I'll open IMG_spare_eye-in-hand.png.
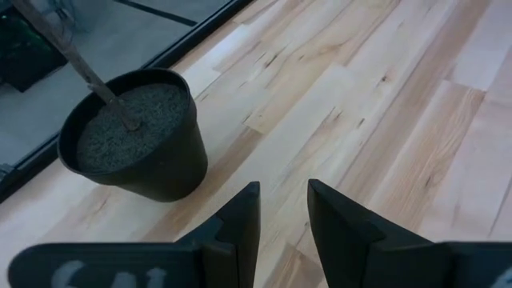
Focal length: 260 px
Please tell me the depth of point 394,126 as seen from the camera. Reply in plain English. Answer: Around 0.284 m.
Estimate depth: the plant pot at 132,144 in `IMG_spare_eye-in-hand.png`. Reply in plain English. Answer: Somewhere near 0.226 m.
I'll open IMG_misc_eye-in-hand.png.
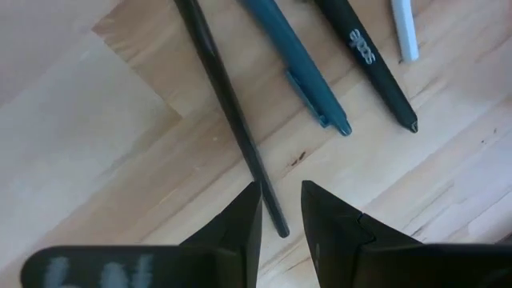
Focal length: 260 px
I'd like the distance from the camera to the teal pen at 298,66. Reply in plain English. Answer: Close to 0.110 m.
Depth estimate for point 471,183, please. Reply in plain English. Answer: It's about 0.219 m away.
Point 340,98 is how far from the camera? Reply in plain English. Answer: I'd estimate 0.132 m.
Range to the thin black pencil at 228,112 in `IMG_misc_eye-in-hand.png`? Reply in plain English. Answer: Estimated at 0.114 m.
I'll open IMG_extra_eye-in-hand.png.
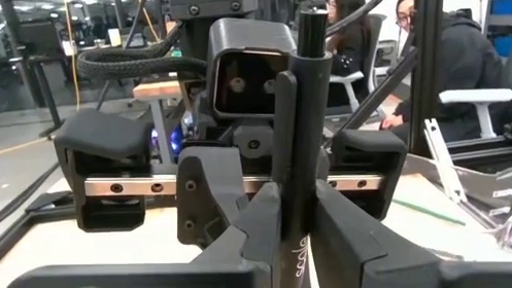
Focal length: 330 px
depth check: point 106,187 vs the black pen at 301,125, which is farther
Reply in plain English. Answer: Point 106,187 is farther.
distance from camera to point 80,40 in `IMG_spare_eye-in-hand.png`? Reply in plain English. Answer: Depth: 2.355 m.
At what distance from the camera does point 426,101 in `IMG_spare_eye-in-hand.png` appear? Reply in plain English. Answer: 0.295 m from the camera.
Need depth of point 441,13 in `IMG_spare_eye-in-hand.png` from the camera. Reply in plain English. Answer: Close to 0.379 m.
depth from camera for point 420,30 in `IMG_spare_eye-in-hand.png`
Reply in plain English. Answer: 0.366 m.
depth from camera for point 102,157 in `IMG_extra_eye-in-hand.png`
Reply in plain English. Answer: That's 0.172 m.
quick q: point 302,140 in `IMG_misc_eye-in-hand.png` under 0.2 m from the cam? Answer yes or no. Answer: Yes
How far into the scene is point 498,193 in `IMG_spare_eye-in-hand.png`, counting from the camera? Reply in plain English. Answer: About 0.225 m from the camera.
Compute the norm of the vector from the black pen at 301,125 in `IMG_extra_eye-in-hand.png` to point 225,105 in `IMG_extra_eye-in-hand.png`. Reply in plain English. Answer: Best guess: 0.110 m.
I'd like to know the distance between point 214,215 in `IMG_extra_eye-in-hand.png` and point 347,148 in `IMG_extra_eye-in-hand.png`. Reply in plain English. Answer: Around 0.087 m.
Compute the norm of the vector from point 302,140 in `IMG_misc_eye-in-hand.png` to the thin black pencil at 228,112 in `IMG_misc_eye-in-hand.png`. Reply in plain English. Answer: About 0.044 m, straight-line.
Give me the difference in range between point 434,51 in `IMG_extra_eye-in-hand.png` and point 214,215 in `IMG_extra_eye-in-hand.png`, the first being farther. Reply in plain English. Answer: Roughly 0.377 m.
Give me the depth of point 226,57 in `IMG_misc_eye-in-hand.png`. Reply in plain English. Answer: Approximately 0.104 m.
